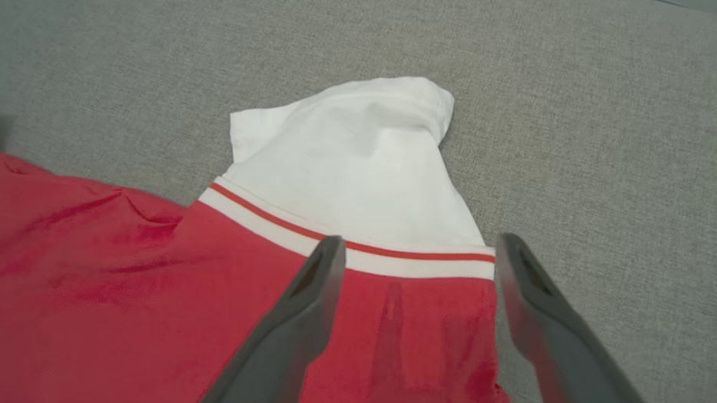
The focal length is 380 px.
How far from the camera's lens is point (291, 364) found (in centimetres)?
7.2

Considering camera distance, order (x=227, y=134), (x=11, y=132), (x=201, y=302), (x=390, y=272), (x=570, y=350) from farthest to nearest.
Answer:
(x=11, y=132) → (x=227, y=134) → (x=201, y=302) → (x=390, y=272) → (x=570, y=350)

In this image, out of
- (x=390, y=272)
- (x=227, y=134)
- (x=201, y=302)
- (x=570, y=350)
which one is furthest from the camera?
(x=227, y=134)

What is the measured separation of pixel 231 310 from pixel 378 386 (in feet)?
0.279

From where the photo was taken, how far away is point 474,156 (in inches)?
8.17

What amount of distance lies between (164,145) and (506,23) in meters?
0.229

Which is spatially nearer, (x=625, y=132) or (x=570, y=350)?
(x=570, y=350)

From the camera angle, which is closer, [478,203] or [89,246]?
[478,203]

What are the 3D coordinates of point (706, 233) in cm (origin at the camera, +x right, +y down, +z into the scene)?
(17.9, 1.6, 17.2)

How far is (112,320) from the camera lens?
22.0 centimetres

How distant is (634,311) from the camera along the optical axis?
0.552 ft

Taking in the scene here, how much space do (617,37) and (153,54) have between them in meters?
0.305

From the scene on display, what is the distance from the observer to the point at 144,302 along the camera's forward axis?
21.8 cm

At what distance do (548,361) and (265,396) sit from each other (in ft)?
0.179

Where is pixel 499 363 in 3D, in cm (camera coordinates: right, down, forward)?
(6.8, 7.9, 17.4)

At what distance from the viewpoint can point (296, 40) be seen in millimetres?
257

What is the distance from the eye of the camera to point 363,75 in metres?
0.238

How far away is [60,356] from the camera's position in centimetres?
22.3

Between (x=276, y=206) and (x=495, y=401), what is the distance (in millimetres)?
143

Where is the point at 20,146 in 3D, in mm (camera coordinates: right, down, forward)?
(-227, -37, 275)

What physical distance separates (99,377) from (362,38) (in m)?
0.249

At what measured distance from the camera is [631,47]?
0.216 meters
